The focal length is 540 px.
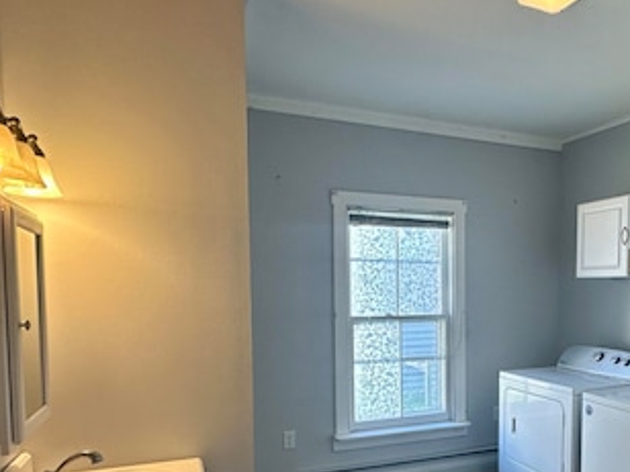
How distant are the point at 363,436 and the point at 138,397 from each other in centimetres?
192

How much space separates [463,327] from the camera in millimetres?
3725

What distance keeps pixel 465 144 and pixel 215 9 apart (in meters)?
2.24

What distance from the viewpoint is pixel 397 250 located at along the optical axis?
3749 millimetres

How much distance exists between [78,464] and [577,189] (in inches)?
141

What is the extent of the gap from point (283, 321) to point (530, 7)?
2182 millimetres

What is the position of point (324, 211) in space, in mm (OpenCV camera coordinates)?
(94, -129, 3587)

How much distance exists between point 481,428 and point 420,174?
189cm

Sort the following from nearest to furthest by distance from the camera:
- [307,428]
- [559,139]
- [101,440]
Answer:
[101,440] < [307,428] < [559,139]

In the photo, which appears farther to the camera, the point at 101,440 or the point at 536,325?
the point at 536,325

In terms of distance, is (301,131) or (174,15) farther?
(301,131)

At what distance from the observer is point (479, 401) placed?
3733 millimetres

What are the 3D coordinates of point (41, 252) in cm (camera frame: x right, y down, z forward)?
(-80, 7, 185)

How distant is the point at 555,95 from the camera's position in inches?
125

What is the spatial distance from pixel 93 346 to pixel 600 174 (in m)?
3.34

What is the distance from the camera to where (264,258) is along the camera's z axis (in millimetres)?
3479

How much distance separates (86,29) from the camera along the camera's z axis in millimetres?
2066

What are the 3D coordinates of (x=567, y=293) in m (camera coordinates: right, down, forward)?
(1.97, 0.44, 3.92)

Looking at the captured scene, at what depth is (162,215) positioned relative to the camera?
2039 mm

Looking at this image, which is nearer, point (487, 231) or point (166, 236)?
point (166, 236)

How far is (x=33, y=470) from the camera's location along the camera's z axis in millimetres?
1851

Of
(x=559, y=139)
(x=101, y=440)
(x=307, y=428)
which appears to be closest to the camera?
(x=101, y=440)

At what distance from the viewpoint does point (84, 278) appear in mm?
1973
